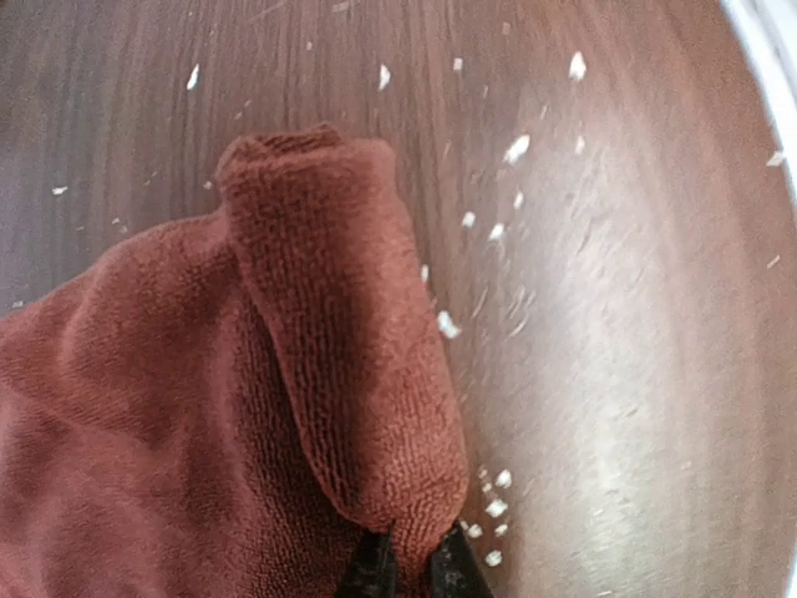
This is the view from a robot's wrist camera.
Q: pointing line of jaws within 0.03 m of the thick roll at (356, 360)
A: no
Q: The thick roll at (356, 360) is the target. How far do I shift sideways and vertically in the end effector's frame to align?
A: left: 0.012 m and up: 0.041 m
